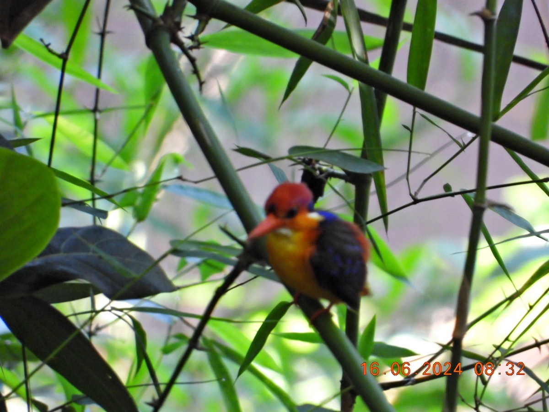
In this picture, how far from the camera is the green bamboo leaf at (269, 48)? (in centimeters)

The depth is 63.9 centimeters.

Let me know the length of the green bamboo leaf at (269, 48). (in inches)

It comes to about 5.4 inches.

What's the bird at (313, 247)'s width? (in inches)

Probably around 1.9 inches.

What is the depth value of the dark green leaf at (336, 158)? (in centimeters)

It's 49.8 centimeters away.

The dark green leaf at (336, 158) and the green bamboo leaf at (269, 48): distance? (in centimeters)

17.4 centimeters or so.

